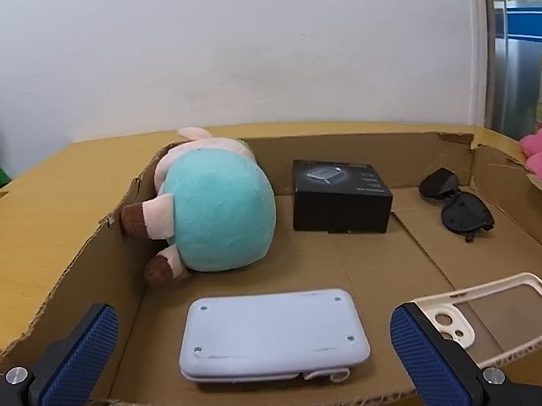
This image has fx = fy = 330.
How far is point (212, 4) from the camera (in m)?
0.757
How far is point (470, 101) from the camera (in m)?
0.906
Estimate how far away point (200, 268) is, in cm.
25.8
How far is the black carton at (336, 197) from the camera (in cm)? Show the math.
Actual size ≈ 10.1 cm
Opposite edges: (293, 195), (392, 201)
Size in pixels = sqrt((392 - 293)^2 + (201 - 195)^2) = 99 px
Depth = focal length * actual size / size in pixels = 330 * 10.1 / 99 = 33.7 cm
